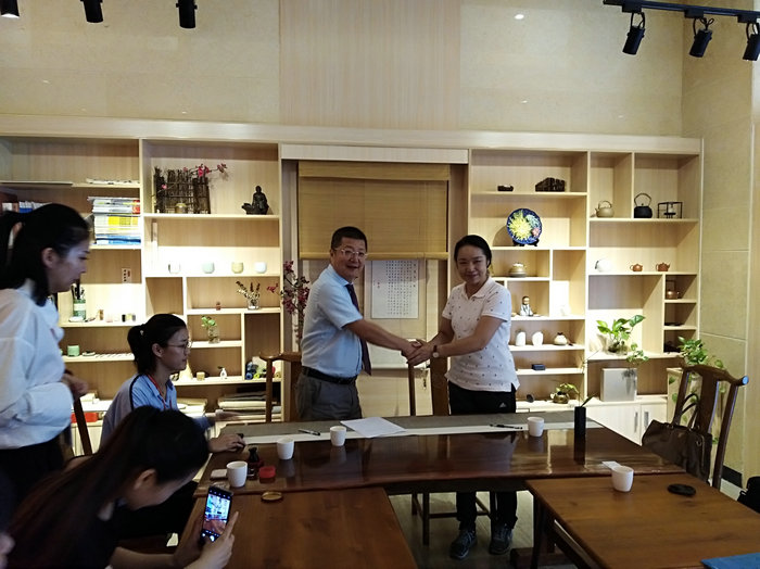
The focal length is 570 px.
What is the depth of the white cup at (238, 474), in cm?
205.7
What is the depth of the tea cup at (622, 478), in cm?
204.8
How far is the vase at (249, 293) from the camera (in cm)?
382.3
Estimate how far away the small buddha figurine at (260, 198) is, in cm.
390.8
